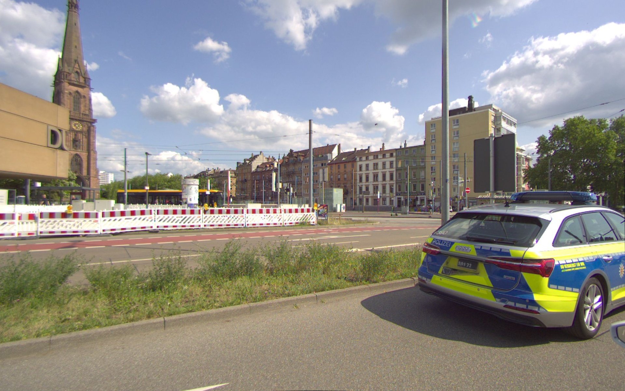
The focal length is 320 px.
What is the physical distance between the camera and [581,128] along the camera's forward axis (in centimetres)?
6478

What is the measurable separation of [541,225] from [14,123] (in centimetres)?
2531

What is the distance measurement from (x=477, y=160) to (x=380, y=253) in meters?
4.59

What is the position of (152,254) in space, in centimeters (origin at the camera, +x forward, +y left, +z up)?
(890, 450, -151)

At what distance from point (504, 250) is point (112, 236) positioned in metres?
13.5

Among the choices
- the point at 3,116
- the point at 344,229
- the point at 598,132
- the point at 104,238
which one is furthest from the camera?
the point at 598,132

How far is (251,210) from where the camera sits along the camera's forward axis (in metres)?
17.2

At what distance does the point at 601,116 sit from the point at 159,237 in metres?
93.3

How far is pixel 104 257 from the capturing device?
8.32 metres

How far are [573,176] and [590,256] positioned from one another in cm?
8210

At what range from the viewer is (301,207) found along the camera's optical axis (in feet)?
61.3

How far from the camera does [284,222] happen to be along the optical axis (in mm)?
18252

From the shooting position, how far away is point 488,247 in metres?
3.53

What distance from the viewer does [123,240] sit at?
11.5m

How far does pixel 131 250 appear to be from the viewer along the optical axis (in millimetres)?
9358

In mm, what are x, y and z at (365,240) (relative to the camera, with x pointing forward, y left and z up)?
(12084, -1888, -1563)

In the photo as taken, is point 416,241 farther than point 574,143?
No

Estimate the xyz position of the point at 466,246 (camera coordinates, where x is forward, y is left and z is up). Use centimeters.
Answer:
(372, -176, -54)

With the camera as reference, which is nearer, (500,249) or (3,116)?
(500,249)

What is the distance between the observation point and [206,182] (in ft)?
115

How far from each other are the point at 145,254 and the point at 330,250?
5.13 metres

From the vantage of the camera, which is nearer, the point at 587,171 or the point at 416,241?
the point at 416,241

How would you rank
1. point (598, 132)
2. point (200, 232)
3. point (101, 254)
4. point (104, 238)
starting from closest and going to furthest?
point (101, 254) < point (104, 238) < point (200, 232) < point (598, 132)
